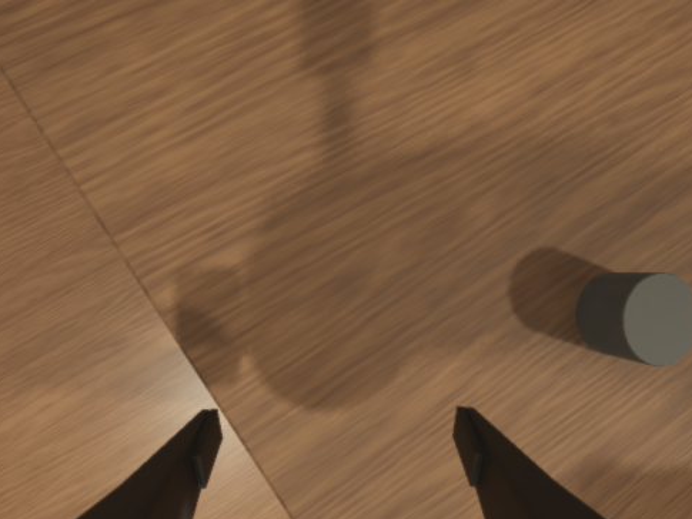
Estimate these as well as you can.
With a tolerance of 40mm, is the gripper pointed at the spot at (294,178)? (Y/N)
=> N.
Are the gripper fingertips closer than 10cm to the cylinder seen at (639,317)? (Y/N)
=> N.
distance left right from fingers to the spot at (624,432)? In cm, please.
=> 14.8cm right.
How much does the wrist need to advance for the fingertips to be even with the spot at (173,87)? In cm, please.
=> Approx. 8.1cm.
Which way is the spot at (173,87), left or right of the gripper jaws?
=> Left.
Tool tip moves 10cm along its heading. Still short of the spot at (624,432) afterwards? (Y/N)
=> N.
